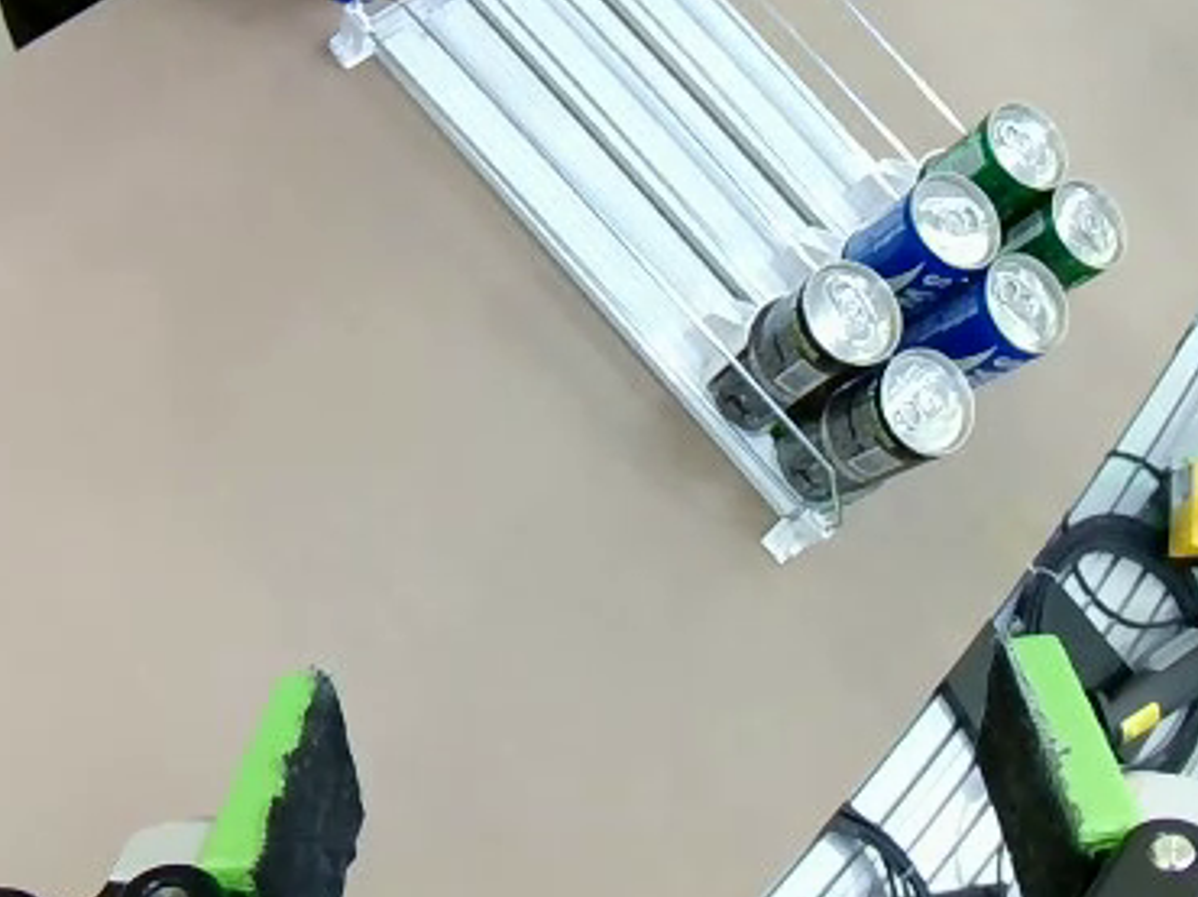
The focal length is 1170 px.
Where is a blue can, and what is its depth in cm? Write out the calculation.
Position in the image: (937, 241)
Edges: (897, 203), (967, 284)
Size in the image = √((967 - 897)² + (284 - 203)²) = 107 px
Physical size ≈ 5.2 cm
Depth = focal length × physical size / size in the image = 1170 × 5.2 / 107 = 56.9 cm
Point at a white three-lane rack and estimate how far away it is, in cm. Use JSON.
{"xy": [574, 56], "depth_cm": 67.4}
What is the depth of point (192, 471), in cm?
54.1
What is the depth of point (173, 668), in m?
0.510
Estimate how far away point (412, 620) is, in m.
0.552
